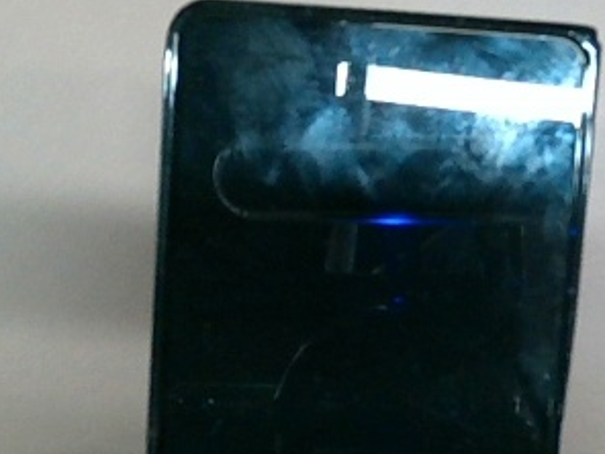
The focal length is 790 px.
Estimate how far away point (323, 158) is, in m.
0.128
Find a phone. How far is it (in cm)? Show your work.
Location: (379, 170)
Edges: (151, 362), (564, 382)
Size in pixels = √((564 − 151)² + (382 − 362)²) = 413 px
Real size ≈ 6.9 cm
Distance = focal length × real size / size in pixels = 790 × 6.9 / 413 = 13.2 cm
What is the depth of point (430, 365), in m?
0.132
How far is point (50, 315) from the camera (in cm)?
20.6
